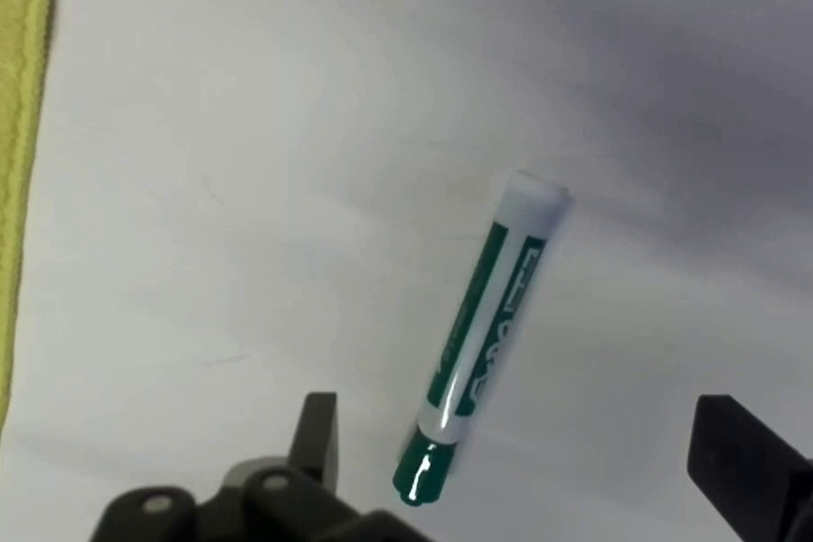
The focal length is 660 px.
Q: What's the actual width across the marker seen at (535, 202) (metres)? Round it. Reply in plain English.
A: The width across the marker seen at (535, 202) works out to 0.02 m.
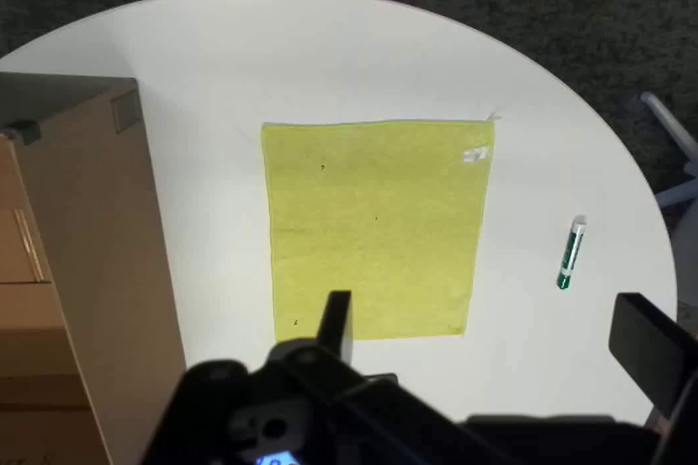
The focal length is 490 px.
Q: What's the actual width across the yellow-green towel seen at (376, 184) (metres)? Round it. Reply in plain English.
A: The width across the yellow-green towel seen at (376, 184) works out to 0.31 m.
